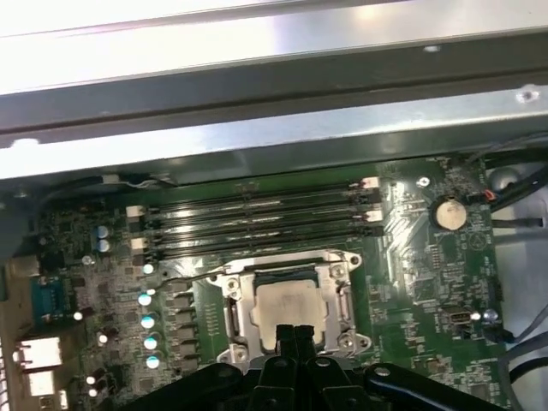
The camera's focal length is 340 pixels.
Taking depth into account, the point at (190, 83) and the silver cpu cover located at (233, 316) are 17.5 centimeters apart.
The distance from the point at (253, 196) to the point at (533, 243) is 20.3 centimeters.
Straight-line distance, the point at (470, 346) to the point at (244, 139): 23.1 centimeters.
